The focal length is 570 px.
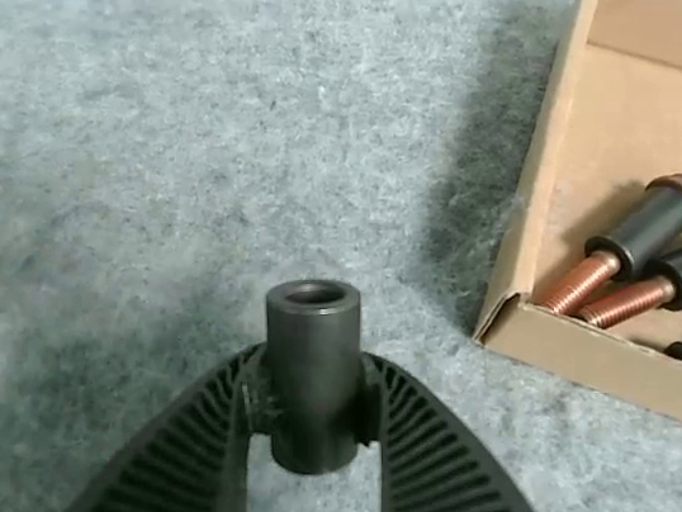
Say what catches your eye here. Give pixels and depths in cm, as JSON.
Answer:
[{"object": "sleeve", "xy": [312, 332], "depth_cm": 10.5}, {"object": "cardboard box", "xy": [559, 332], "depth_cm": 14.6}]

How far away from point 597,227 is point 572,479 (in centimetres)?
8.3

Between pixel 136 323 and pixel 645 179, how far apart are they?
17.8 cm

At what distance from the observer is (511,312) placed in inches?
5.79

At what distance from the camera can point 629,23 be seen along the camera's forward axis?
0.219 meters

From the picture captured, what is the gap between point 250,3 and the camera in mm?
238

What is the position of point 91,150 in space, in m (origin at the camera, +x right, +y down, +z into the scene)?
(-0.086, -0.036, 0.198)

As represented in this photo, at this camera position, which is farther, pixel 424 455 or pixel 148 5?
pixel 148 5

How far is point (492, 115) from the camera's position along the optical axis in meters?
0.215

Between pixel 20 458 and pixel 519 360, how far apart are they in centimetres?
13.9

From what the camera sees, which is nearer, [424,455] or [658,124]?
[424,455]

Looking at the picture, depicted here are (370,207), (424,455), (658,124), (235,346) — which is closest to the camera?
(424,455)

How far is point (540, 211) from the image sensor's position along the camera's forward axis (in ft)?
0.490

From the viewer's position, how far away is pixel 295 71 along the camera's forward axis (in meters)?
0.221

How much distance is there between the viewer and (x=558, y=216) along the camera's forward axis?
0.635 feet

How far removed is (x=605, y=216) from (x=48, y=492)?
18.6 centimetres

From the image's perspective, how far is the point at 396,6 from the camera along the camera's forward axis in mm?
242

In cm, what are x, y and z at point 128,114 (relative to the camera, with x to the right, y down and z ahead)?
(-7.6, -5.1, 20.6)
